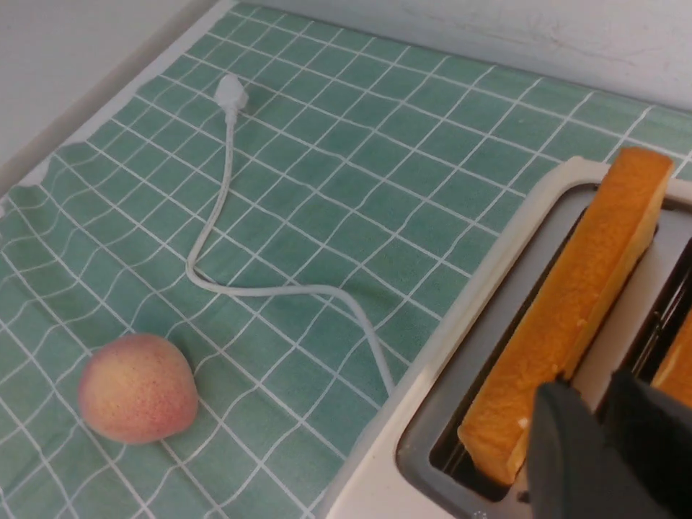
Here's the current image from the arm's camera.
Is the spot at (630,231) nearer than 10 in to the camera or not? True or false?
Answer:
True
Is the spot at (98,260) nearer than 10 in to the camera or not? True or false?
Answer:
False
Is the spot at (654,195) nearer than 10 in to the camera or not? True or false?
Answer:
True
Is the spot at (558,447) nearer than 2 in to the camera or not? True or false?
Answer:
False
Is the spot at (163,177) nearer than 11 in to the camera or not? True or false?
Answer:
False
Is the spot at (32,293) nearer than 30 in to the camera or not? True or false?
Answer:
True
